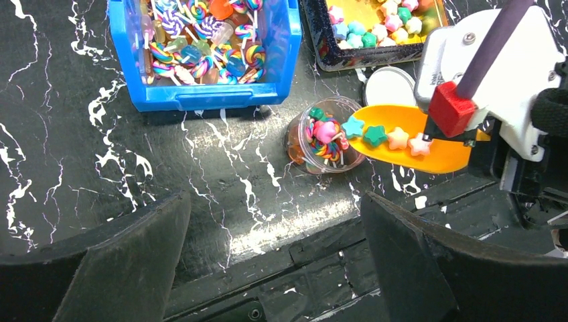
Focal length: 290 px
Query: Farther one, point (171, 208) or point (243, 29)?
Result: Point (243, 29).
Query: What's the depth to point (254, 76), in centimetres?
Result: 31.9cm.
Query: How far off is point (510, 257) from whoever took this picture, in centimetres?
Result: 6.4cm.
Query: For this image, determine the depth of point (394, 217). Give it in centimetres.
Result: 10.9cm.
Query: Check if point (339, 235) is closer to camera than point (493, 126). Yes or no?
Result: No.
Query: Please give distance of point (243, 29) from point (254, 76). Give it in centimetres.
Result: 5.3cm.
